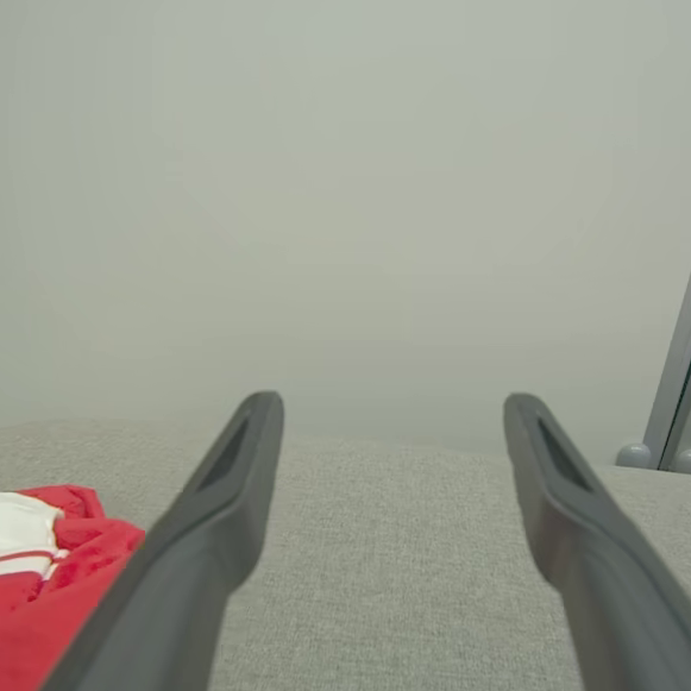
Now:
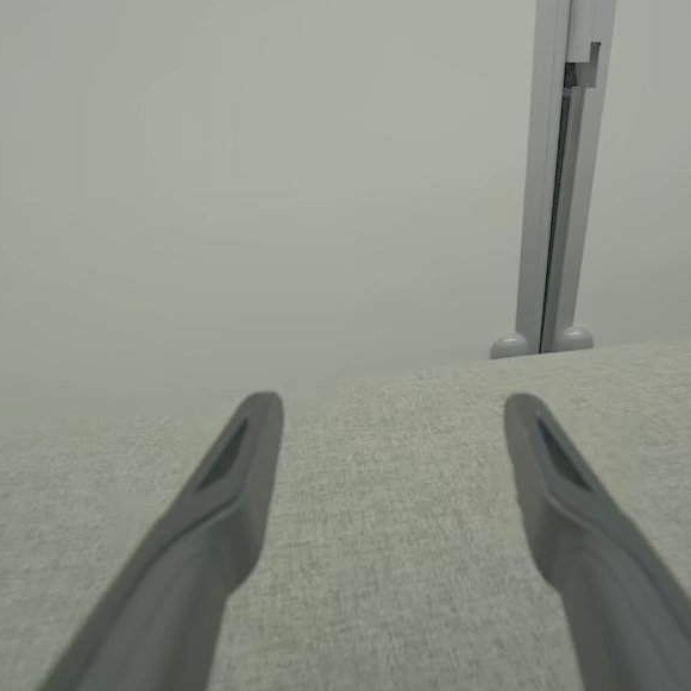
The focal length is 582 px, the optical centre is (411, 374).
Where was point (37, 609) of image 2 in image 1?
[396, 542]
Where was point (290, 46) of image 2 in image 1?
[521, 212]
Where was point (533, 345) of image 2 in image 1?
[655, 459]
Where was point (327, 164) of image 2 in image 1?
[526, 292]
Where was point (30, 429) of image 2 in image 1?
[350, 447]
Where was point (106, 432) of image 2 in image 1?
[395, 459]
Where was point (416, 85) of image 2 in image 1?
[605, 249]
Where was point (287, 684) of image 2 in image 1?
[519, 601]
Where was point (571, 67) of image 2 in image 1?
out of view
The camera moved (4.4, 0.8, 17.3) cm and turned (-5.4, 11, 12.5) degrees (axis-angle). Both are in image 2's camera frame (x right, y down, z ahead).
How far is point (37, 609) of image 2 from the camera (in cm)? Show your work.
Match in image 1: (396, 542)
Lens distortion: too large to triangulate
Depth by eye ≈ 14.7 cm
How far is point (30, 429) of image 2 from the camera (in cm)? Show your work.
Match in image 1: (350, 447)
Lens distortion: small
Without the rotation = (350, 447) rotated by (5.4, -11, -12.5) degrees = (247, 418)
Parallax in x = 247 - 30 = 217 px
Pixels from centre = 247 - 411 = -164 px
Depth = (focal length × move right - pixels from centre × move ahead) / parallax = (582 × 4.4 - (-164) × 17.3) / 217 = (2560.8 - (-2837.2)) / 217 = 5398 / 217 = 24.9 cm
